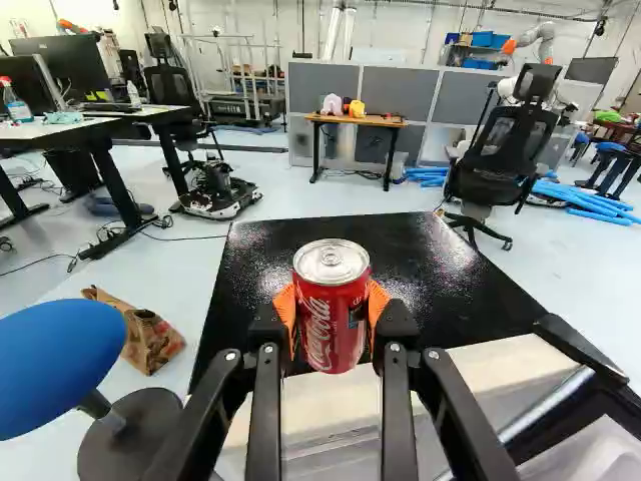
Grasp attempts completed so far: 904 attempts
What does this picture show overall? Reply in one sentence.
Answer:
A gripper holds a red Coca-Cola can above a black surface in a bright room with desks, office chairs and grey partitions.
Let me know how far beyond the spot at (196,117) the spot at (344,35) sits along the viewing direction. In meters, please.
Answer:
0.62 meters, approximately.
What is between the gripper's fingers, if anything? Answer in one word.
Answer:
Can
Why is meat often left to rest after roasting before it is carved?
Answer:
Resting helps the meat keep more of its juices when it is cut.
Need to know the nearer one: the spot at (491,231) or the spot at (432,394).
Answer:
The spot at (432,394) is closer.
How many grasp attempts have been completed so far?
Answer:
904 attempts
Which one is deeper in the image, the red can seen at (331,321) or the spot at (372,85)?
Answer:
Farther: the spot at (372,85)
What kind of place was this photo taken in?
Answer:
A workshop or lab
